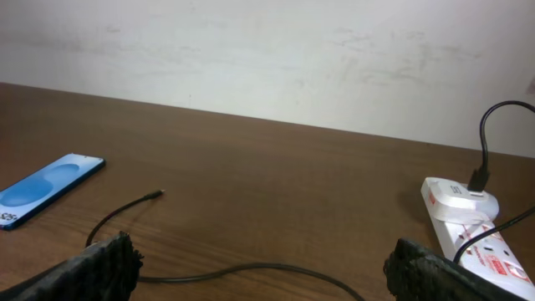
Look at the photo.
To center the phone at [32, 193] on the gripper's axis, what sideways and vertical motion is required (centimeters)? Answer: left by 31.4 centimeters, then down by 13.2 centimeters
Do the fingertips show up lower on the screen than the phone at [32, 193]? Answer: yes
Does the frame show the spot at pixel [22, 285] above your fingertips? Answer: no
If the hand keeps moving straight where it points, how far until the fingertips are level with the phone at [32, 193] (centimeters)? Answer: 22.9 centimeters
